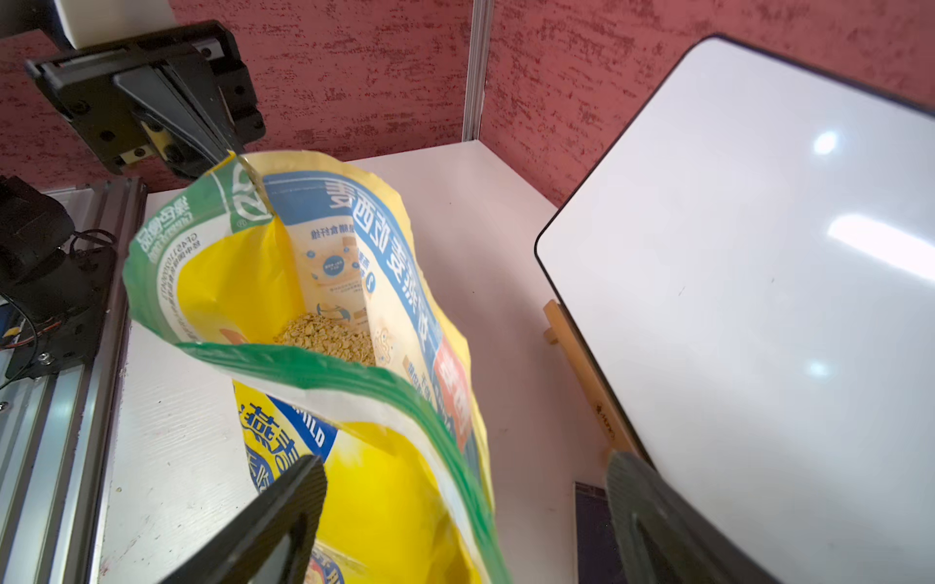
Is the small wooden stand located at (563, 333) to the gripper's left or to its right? right
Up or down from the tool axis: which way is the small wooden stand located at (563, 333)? down
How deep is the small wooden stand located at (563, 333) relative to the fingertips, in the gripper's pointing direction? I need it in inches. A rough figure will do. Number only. 11
